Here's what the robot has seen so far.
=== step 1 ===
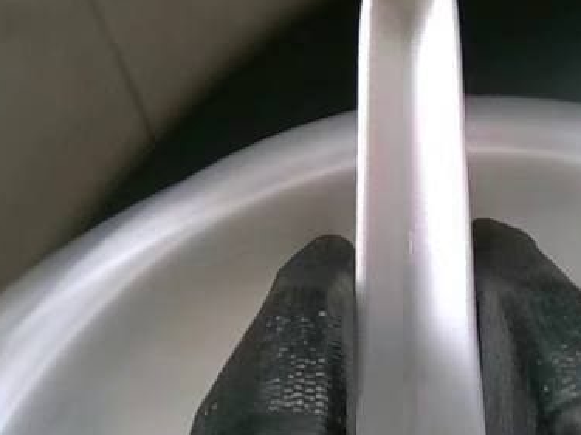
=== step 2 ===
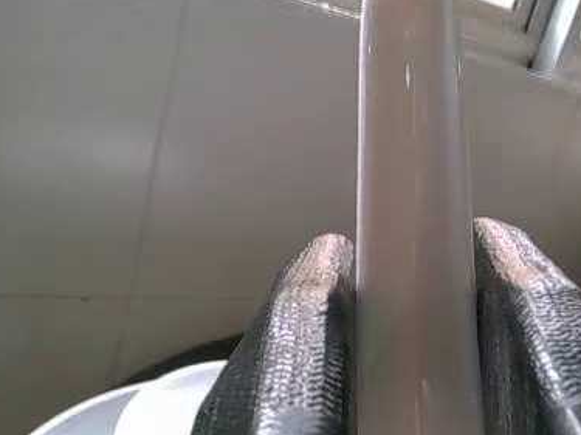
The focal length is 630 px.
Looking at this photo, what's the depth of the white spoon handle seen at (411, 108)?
~93 millimetres

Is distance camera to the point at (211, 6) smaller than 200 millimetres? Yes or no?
no

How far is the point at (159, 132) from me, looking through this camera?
~400 millimetres

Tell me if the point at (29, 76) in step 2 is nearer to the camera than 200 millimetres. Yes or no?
no

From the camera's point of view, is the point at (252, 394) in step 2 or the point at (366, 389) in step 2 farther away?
the point at (366, 389) in step 2

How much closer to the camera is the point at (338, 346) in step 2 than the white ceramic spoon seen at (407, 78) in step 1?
34 millimetres

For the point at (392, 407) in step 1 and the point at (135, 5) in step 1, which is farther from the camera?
the point at (135, 5) in step 1

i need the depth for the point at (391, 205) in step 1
~94 millimetres

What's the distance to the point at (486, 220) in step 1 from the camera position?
~100 millimetres

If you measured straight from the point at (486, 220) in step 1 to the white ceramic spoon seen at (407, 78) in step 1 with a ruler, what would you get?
~27 millimetres

